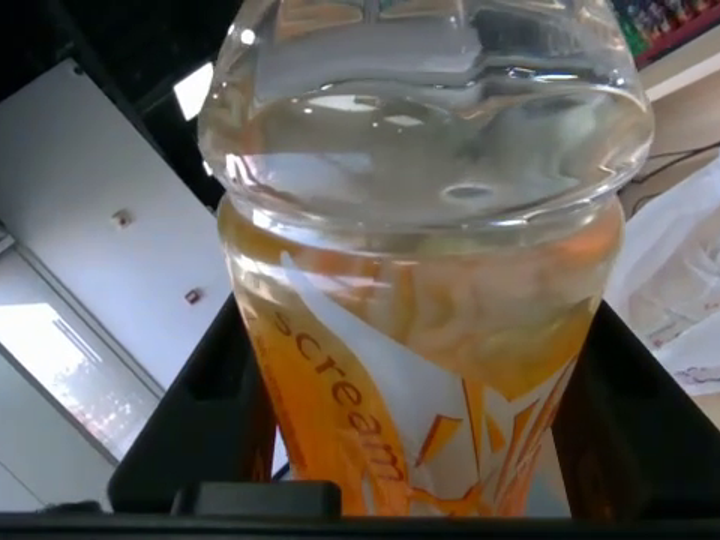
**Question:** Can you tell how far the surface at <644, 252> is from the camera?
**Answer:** 0.554 m.

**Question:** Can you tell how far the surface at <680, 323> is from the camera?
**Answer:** 0.493 m.

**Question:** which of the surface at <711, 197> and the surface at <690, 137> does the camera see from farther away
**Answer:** The surface at <690, 137>.

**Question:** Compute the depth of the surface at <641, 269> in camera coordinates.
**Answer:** 0.555 m.

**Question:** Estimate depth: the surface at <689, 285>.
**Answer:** 0.523 m.

